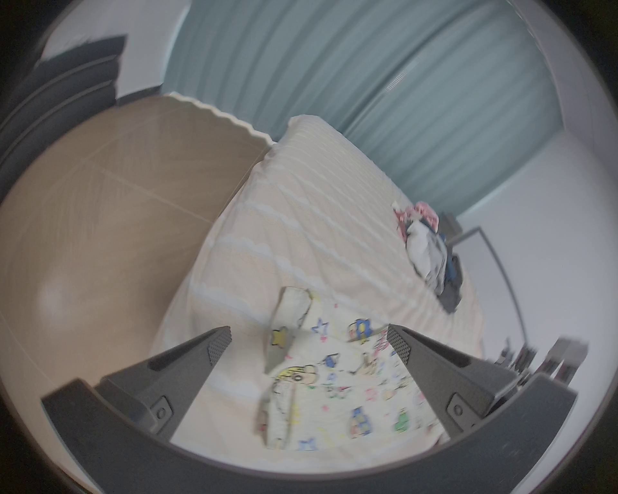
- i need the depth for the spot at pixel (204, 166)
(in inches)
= 29
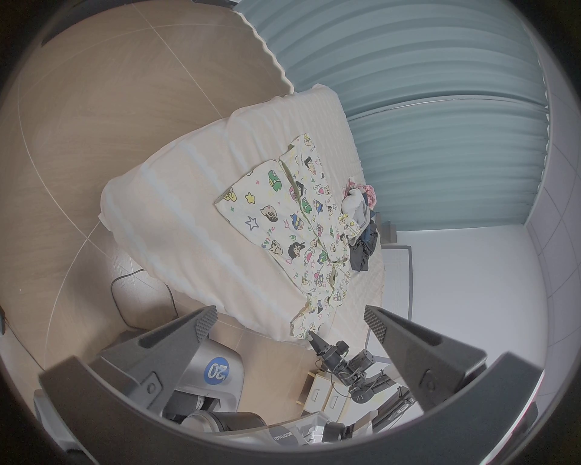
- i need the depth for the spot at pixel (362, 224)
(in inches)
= 30
